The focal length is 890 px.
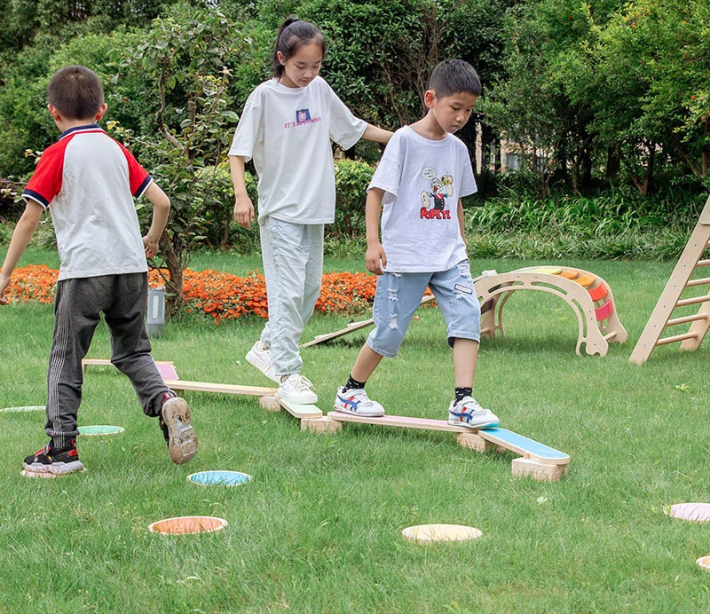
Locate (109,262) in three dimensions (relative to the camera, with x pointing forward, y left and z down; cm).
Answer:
(362, 100, -18)

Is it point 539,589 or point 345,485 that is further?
point 345,485

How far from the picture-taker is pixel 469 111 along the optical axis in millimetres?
4043

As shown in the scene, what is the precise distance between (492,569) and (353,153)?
61.1 ft

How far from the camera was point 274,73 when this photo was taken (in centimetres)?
480

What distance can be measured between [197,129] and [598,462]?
5.34 m

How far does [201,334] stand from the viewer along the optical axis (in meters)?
7.61

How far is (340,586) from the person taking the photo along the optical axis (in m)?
2.47

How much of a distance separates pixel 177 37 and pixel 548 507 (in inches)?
247

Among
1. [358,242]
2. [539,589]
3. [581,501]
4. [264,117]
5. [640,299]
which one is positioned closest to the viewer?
[539,589]

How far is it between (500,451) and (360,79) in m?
13.9

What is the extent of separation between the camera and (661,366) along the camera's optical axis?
5.93 m

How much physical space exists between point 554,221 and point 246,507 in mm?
11954

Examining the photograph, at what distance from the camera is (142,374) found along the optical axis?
3811 millimetres

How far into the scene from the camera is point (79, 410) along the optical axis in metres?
4.80

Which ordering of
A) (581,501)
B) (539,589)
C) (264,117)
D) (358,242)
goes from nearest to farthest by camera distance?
(539,589) → (581,501) → (264,117) → (358,242)

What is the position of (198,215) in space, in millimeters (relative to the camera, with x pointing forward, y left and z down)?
(8734, 1531, -897)

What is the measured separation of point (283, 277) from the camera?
15.3 feet

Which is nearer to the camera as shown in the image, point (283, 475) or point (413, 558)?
point (413, 558)

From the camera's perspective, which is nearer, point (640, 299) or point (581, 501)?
point (581, 501)

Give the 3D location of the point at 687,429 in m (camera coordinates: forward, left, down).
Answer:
(4.23, -1.57, 0.58)

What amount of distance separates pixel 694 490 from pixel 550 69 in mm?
12059

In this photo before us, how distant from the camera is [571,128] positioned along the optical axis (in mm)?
15961
